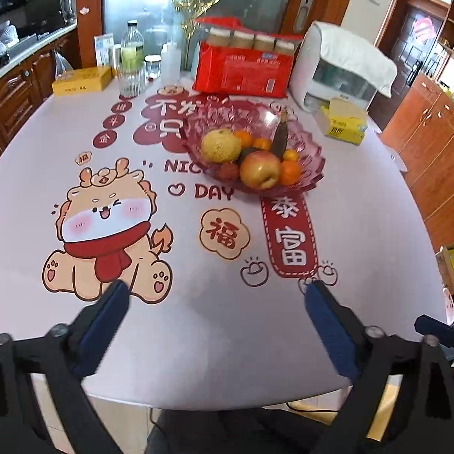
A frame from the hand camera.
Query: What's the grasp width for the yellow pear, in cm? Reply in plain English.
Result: I'd say 6.8 cm.
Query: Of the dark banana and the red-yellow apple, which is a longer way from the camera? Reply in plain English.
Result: It would be the dark banana.
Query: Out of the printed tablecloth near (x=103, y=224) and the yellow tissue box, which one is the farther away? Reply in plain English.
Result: The farther one is the yellow tissue box.
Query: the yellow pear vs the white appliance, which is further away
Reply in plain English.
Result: That's the white appliance.
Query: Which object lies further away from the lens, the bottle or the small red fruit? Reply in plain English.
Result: The bottle, by depth.
